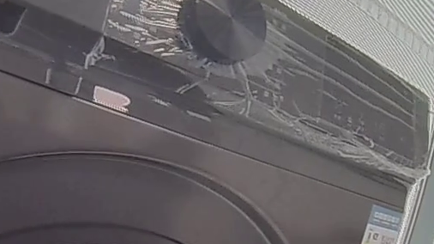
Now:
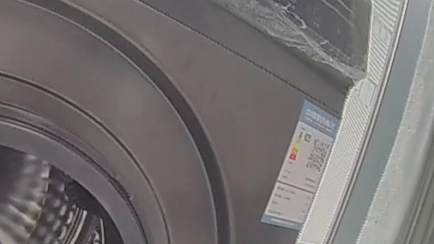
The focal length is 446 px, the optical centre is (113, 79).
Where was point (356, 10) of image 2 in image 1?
[417, 114]
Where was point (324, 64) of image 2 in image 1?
[390, 172]
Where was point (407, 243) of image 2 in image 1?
out of view
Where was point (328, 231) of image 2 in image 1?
out of view
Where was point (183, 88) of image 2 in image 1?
[270, 217]
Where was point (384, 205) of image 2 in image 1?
out of view
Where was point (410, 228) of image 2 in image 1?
out of view
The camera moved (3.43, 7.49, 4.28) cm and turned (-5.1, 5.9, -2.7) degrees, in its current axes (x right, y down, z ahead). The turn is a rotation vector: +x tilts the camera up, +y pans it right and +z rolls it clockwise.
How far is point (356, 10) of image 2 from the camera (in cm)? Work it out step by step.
Match in image 1: (417, 114)
Lens distortion: too large to triangulate
Depth ≈ 38.4 cm
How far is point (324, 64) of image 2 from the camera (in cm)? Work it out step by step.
Match in image 1: (390, 172)
Lens distortion: too large to triangulate
Depth ≈ 36.1 cm
